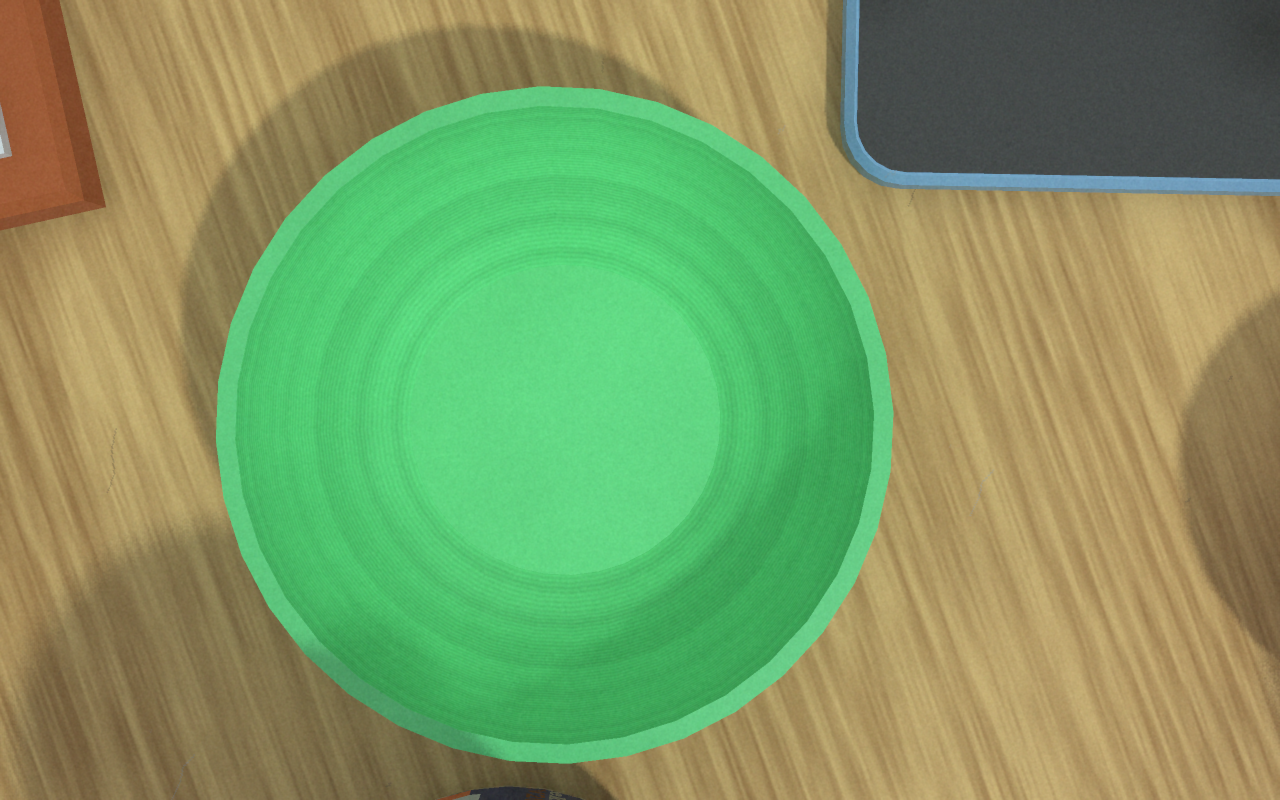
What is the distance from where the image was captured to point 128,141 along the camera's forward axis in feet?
0.835

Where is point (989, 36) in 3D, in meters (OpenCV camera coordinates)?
(0.060, -0.063, 0.246)

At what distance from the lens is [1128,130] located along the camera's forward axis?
246 millimetres

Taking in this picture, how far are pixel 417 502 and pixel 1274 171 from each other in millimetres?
160

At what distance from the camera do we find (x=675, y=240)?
9.58 inches

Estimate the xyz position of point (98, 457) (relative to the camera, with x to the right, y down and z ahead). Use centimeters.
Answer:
(-9.7, 1.0, 25.6)

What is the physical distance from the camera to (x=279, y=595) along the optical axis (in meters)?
0.221

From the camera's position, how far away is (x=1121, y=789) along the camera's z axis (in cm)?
25.7

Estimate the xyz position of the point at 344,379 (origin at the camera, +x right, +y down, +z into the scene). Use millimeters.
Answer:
(-50, -3, 242)

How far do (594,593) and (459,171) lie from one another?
7.6cm

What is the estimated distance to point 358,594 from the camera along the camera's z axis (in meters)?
0.235

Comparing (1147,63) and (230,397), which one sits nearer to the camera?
(230,397)

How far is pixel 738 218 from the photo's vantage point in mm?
232

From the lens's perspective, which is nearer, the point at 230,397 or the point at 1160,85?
the point at 230,397

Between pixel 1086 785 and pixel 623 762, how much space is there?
0.274ft

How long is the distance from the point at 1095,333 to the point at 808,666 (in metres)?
0.079

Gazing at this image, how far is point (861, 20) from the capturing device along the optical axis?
0.807 ft

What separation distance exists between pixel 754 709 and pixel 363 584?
0.242ft

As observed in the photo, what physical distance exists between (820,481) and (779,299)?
0.102 feet

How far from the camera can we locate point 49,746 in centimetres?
25.6
